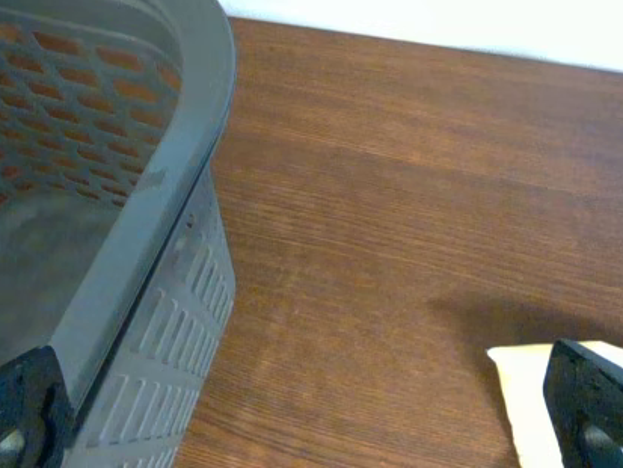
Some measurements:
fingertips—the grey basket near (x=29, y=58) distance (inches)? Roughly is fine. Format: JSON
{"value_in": 10}

